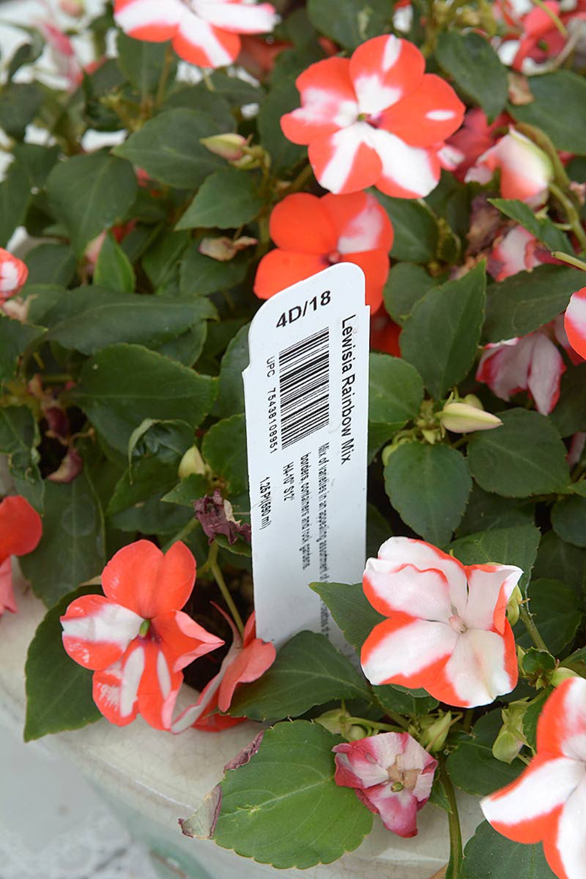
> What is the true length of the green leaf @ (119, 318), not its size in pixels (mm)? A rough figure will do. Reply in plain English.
Physically, the green leaf @ (119, 318) is about 54 mm in length.
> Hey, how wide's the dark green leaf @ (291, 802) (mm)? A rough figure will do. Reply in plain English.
A grasp on the dark green leaf @ (291, 802) requires a jaw opening of about 38 mm.
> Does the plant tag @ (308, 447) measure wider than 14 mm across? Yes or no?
Yes
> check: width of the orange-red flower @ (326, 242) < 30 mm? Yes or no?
No
